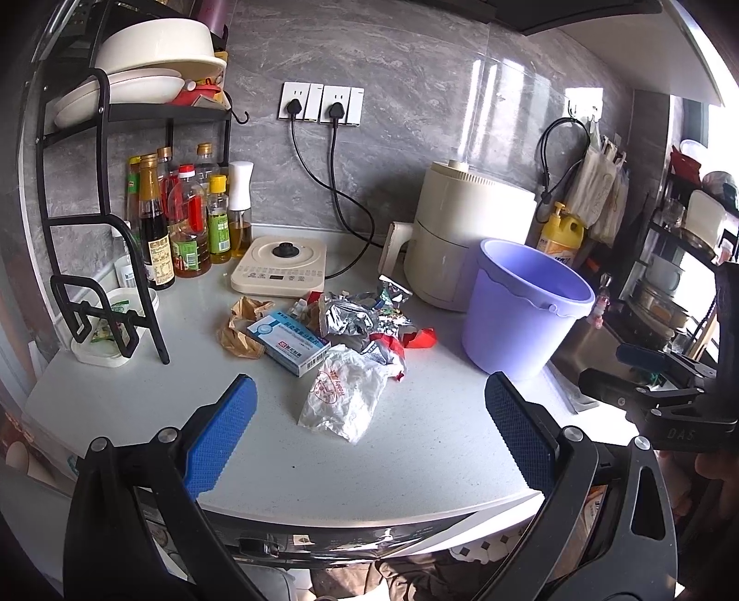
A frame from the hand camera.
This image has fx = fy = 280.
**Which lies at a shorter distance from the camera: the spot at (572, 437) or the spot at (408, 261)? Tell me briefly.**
Going with the spot at (572, 437).

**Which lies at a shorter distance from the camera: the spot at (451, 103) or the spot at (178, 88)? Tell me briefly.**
Going with the spot at (178, 88).

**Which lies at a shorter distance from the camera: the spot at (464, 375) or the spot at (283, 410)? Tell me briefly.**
Going with the spot at (283, 410).

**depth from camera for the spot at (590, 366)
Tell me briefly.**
The depth is 0.440 m.

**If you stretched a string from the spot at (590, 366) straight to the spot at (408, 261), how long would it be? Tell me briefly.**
That's roughly 0.452 m.

